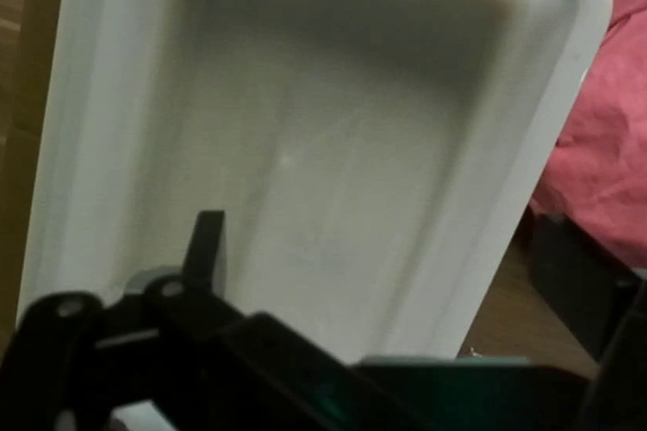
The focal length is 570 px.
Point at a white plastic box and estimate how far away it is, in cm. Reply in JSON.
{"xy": [334, 24], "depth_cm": 37.9}
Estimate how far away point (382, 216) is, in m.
0.406
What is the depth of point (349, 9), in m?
0.374
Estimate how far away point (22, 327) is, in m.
0.102
